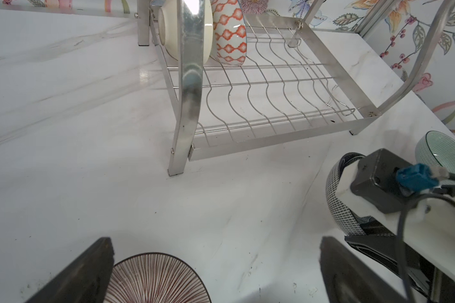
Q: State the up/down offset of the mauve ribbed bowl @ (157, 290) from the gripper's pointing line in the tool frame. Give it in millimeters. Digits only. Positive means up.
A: -138
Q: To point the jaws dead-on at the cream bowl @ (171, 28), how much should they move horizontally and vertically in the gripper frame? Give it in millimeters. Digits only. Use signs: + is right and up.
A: [-63, 68]
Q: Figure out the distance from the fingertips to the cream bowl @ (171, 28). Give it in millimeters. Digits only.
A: 296
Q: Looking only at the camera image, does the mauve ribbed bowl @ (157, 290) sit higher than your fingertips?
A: no
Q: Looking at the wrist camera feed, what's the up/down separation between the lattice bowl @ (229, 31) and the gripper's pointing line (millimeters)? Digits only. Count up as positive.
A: 63
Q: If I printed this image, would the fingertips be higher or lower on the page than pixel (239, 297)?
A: higher
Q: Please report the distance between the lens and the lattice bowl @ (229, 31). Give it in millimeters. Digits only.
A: 334
